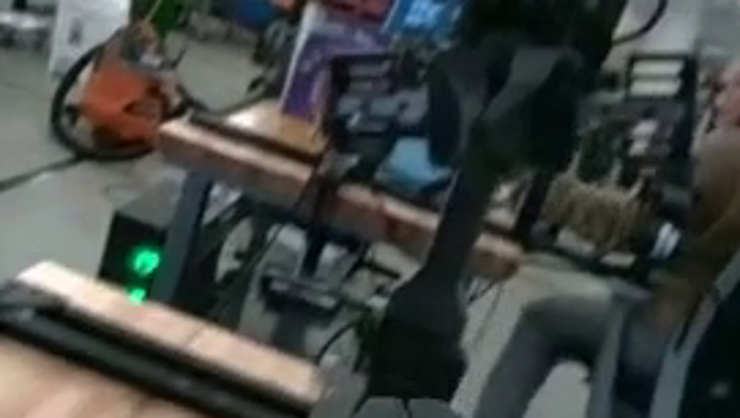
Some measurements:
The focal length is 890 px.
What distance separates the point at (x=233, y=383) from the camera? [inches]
32.3 in.
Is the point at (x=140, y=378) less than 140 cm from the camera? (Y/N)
Y.
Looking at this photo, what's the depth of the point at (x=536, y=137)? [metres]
0.433 m.
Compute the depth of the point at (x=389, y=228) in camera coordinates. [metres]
1.769 m.
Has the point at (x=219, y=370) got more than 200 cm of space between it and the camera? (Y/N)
N.
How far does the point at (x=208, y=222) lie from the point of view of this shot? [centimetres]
209.5 cm.
